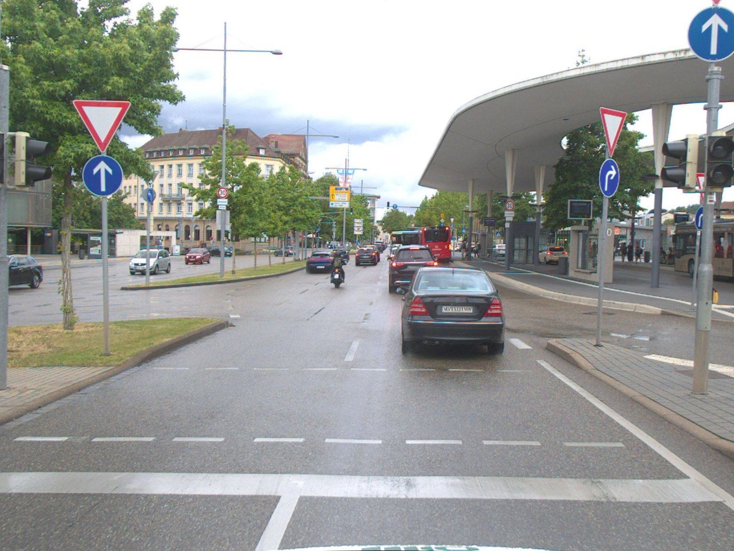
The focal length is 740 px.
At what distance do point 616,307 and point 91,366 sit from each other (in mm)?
14759

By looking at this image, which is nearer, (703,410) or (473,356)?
(703,410)

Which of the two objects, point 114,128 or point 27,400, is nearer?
point 27,400

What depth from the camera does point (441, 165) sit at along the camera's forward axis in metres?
60.9

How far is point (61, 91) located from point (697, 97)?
79.9 feet

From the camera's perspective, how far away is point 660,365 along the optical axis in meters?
10.3

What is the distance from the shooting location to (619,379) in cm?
919

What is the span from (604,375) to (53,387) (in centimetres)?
676

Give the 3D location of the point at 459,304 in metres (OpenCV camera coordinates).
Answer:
(1.38, 0.41, 10.99)

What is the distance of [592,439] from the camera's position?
6.33 metres

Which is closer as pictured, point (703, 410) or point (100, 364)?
point (703, 410)

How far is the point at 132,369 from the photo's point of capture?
10.4 m

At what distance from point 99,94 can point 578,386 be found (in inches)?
370

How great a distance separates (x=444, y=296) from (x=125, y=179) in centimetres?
643

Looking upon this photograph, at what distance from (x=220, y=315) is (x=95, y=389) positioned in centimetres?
989

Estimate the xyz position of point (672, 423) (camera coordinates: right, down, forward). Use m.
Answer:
(2.89, 1.33, 6.96)

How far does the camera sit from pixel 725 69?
8.28 m

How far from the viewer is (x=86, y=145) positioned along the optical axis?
12643 mm

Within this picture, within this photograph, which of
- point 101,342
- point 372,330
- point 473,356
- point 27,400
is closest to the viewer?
point 27,400

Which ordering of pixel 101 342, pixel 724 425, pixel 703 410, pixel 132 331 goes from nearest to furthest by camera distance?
pixel 724 425
pixel 703 410
pixel 101 342
pixel 132 331

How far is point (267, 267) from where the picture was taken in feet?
173

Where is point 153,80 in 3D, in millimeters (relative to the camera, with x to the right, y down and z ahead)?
(-3804, -3316, 13287)

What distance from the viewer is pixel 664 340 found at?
13.5 meters
